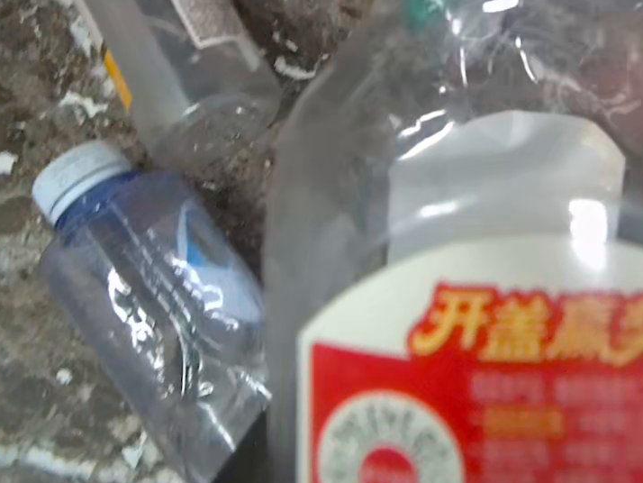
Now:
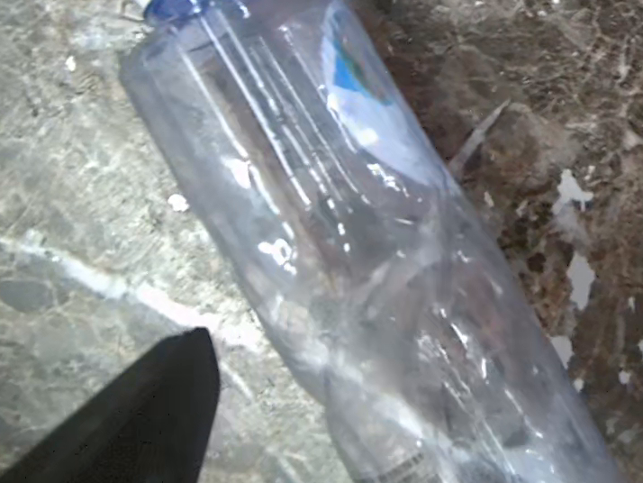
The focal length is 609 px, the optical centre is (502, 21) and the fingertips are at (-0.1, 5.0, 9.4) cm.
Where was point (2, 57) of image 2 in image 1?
out of view
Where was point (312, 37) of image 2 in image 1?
[170, 233]
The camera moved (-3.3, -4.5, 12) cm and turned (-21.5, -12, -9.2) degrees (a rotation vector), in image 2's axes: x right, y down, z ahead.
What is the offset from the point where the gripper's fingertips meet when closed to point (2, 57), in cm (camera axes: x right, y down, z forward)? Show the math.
In image 1: out of view, so can't triangulate
Estimated depth ≈ 17.3 cm
Right of the camera ≈ -14.3 cm
Down from the camera ≈ 0.9 cm
From the fingertips = (right, down, depth) - fingertips = (-14.3, 0.9, 17.3) - (-0.1, 5.0, 9.4) = (-14.2, -4.1, 7.9) cm
If I closed now, would that point be between the fingertips? no
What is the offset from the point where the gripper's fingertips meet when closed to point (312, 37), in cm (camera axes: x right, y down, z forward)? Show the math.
In image 1: (170, 233)
Lens distortion: small, but non-square pixels can throw off triangulation
Estimated depth ≈ 14.0 cm
Right of the camera = (x - centre x) * depth / focal length = (312 - 502) * 14.0 / 609 = -4.4 cm
Down from the camera = (y - centre y) * depth / focal length = (37 - 21) * 14.0 / 609 = 0.4 cm
From the fingertips = (right, down, depth) - fingertips = (-4.4, 0.4, 14.0) - (-0.1, 5.0, 9.4) = (-4.3, -4.6, 4.6) cm
If I closed now, would that point be between the fingertips? no
